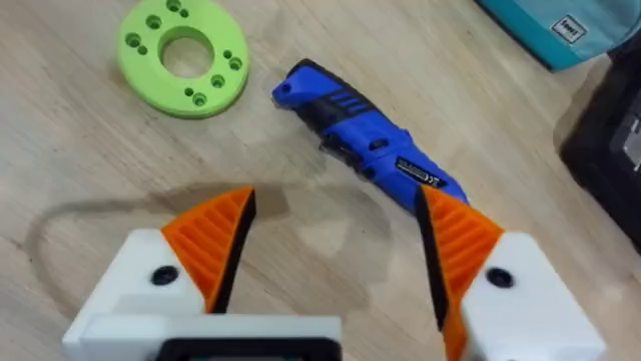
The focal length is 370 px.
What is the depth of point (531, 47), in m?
0.389
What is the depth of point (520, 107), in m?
0.392
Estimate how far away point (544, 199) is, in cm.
40.0
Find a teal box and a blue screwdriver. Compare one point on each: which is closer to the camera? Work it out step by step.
Teal box: at (561, 29), depth ≈ 36.6 cm
Blue screwdriver: at (366, 150), depth ≈ 28.9 cm
Compare the depths: 28.9 < 36.6
Answer: blue screwdriver
